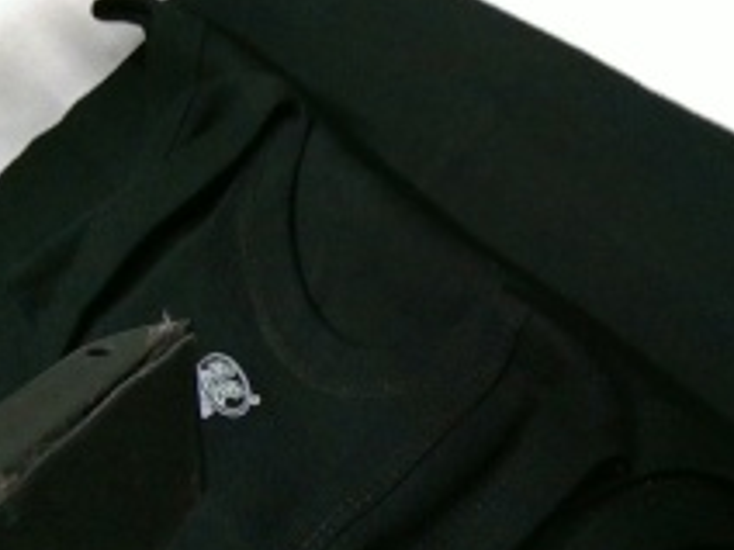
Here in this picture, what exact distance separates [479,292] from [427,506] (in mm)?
59

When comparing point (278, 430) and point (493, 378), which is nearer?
point (493, 378)

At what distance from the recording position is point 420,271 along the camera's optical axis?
218 mm

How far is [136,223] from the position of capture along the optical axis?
28.1 cm

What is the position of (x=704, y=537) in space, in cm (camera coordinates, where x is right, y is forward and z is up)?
(7.2, 15.0, -5.6)

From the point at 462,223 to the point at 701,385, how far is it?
84 mm

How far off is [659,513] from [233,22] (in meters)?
0.251

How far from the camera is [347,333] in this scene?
0.219 metres

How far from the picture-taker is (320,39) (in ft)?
0.939

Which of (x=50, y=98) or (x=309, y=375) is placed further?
(x=50, y=98)

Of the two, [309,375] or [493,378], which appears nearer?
[493,378]

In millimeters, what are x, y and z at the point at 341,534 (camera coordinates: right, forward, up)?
(-6, 191, -65)

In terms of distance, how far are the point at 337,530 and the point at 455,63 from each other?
0.152 m

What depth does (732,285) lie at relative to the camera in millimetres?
174

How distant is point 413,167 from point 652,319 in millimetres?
93

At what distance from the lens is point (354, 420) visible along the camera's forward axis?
8.06 inches

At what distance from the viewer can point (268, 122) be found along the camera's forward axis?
276mm

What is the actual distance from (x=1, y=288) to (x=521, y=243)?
19.7 cm

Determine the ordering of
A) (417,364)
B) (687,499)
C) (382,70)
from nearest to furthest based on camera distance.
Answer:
(687,499), (417,364), (382,70)

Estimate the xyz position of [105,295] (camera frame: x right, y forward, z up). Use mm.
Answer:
(-86, 271, -7)

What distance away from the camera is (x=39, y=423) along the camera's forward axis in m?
0.070

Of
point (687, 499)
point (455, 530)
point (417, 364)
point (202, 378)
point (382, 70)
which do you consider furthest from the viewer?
point (382, 70)

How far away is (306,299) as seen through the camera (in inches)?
9.11
